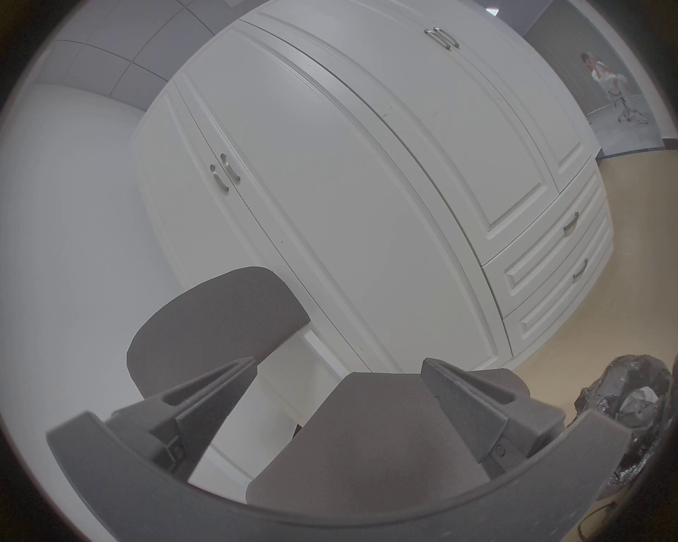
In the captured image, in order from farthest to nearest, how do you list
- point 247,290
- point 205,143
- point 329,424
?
point 205,143, point 247,290, point 329,424

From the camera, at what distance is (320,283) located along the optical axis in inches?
17.72

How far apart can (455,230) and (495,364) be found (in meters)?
0.460

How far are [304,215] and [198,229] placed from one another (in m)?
0.351

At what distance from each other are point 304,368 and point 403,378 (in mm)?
323

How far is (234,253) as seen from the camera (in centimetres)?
46.7

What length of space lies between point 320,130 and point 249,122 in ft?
0.706

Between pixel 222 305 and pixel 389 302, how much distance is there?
1.228 ft

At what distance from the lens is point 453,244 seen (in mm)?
390

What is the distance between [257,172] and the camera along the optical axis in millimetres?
414

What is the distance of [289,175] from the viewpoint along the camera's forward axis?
407 millimetres

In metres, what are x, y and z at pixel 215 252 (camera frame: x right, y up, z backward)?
(-0.359, 0.056, -0.475)

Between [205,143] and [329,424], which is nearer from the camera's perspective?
[329,424]

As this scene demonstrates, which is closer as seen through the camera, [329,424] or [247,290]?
[329,424]

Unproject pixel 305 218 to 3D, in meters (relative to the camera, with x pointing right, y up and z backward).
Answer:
(-0.077, 0.126, -0.424)

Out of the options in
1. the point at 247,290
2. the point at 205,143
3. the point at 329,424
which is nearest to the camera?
the point at 329,424

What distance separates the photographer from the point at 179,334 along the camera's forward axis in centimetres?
26.2

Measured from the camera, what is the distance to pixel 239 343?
31.4 centimetres

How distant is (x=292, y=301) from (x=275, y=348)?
0.363ft

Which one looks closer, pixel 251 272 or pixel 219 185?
pixel 251 272

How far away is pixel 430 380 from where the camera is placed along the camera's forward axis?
8.3 centimetres

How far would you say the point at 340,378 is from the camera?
1.363 feet

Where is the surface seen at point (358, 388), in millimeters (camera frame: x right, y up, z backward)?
(41, -238, -334)
